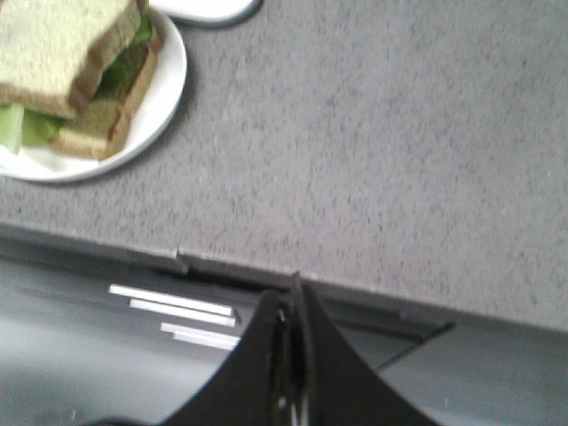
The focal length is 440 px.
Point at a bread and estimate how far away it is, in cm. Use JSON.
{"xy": [98, 133], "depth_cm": 31.9}
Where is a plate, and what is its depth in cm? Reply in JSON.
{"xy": [36, 163], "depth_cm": 32.9}
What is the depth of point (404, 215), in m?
0.312
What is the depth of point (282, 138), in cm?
34.3
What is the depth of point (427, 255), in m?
0.299
